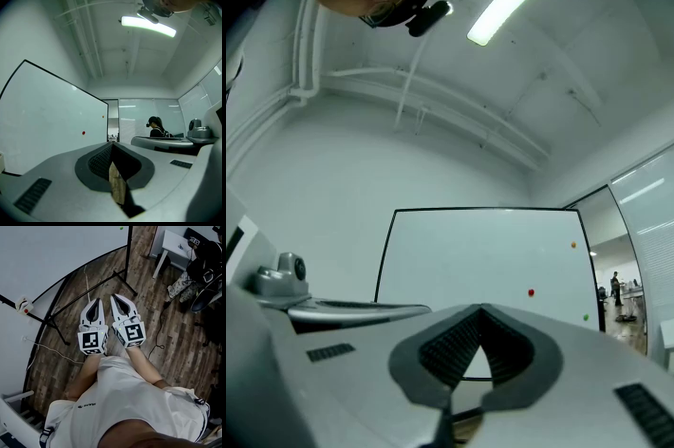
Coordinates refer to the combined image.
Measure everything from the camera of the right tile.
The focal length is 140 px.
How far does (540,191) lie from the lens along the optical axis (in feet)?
7.122

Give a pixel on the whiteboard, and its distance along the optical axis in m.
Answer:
[481,263], 0.673 m

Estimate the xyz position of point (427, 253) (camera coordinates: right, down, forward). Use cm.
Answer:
(-12.0, 15.6, 75.6)

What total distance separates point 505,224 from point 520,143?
2129 millimetres

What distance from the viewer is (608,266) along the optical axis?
1034mm

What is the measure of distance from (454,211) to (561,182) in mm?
2022

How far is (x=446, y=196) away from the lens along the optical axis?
1.649 meters

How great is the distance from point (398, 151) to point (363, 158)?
39.1 centimetres

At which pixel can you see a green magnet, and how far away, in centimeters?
(585, 318), 41.3 centimeters

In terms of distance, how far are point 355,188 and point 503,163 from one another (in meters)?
2.300

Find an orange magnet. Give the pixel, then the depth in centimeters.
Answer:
[574,244], 60.0 centimeters

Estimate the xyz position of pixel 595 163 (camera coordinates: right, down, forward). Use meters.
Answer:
(1.911, -0.877, 1.240)

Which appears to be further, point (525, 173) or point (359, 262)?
point (525, 173)

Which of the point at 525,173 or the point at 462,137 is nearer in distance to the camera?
the point at 462,137

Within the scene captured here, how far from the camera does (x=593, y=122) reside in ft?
4.028

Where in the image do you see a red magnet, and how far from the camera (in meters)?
[530, 293], 0.551 meters

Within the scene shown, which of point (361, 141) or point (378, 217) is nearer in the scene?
point (378, 217)

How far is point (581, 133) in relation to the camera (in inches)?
56.62

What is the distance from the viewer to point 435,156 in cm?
178.5

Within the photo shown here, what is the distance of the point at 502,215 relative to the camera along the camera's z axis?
77.2 cm

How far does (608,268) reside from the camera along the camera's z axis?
104.5 cm
